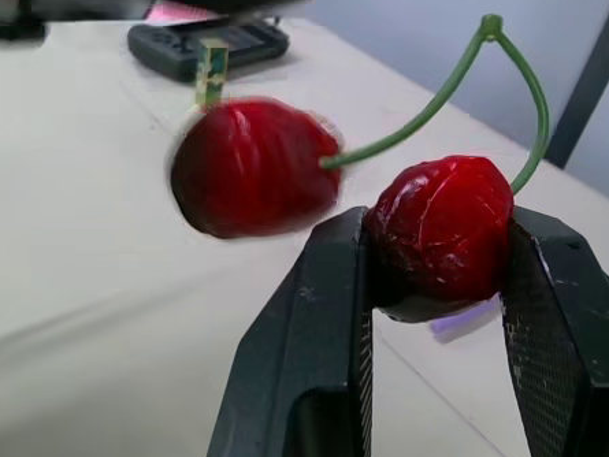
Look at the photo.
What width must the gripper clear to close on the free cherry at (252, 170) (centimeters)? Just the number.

2.9

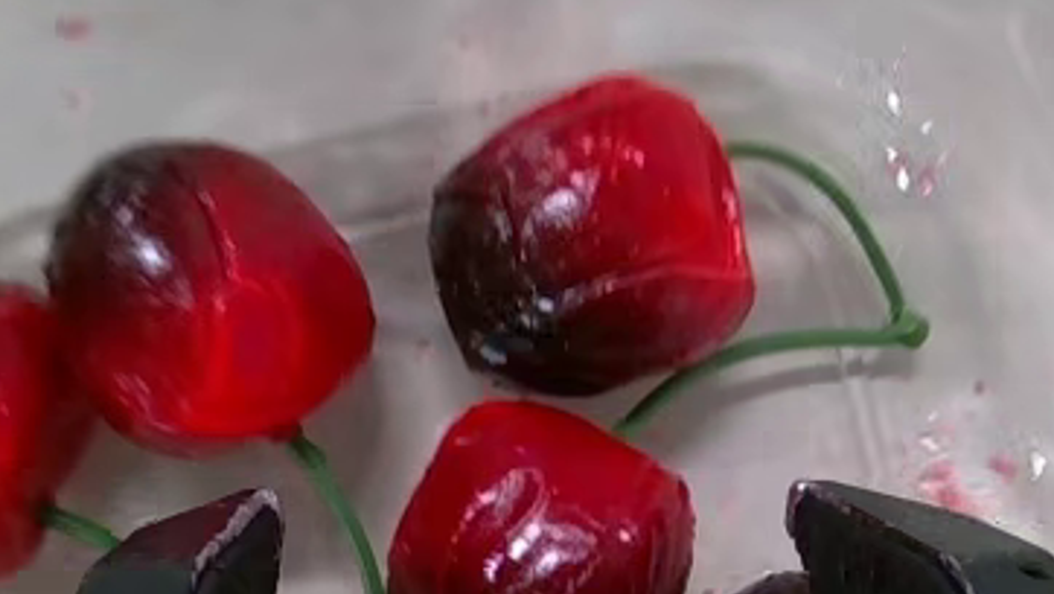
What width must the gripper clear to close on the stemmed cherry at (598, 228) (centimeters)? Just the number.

3.2

